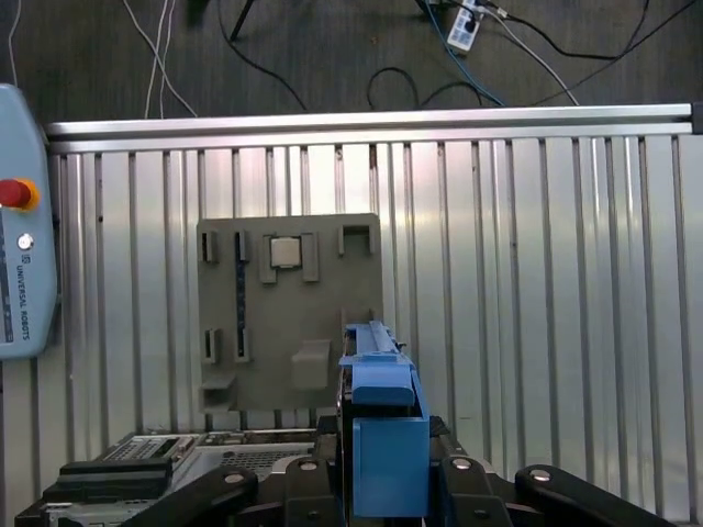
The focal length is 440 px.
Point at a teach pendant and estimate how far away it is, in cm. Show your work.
Position in the image: (22, 265)
Endpoints: (29, 110), (29, 357)
Size in pixels = 357 − 110 = 247 px
True size ≈ 26.7 cm
Distance from the camera = focal length × true size / size in pixels = 440 × 26.7 / 247 = 47.6 cm
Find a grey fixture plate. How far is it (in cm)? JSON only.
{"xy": [254, 331], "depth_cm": 49.1}
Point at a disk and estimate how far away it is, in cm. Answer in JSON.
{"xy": [381, 407], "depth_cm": 12.7}
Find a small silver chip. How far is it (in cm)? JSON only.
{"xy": [288, 250], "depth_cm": 48.6}
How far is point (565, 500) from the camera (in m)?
0.101
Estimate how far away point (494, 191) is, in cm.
51.2
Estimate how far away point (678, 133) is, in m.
0.513
